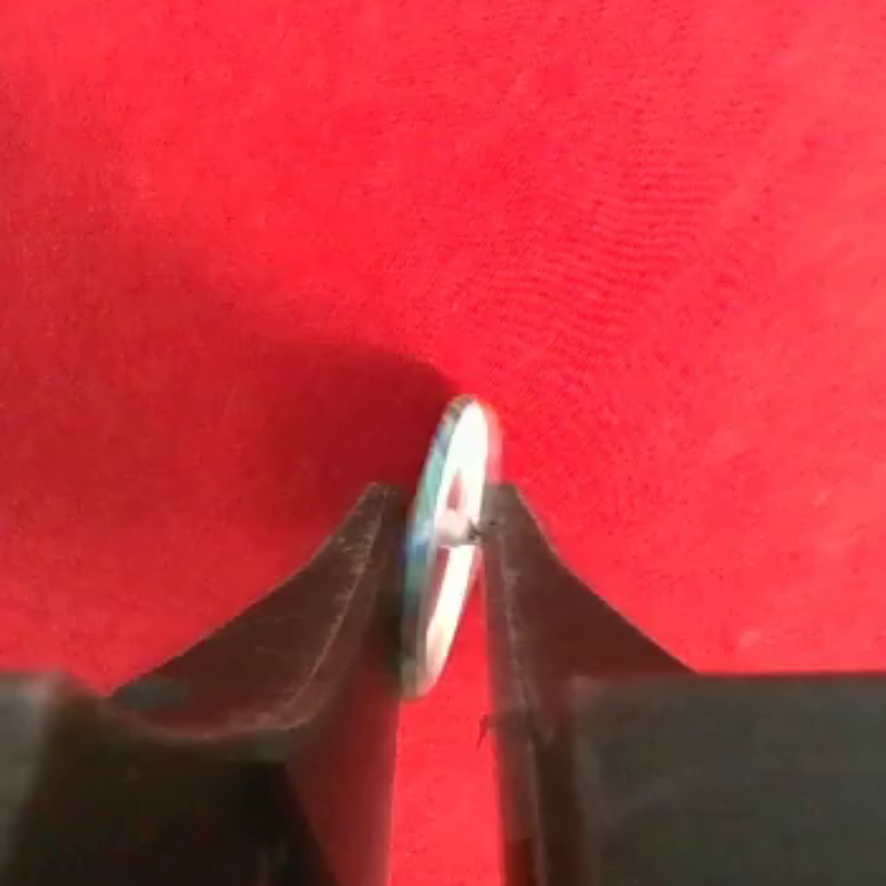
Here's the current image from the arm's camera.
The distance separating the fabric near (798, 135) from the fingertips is 0.076 metres.
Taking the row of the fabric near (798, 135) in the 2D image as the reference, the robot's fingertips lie below it.
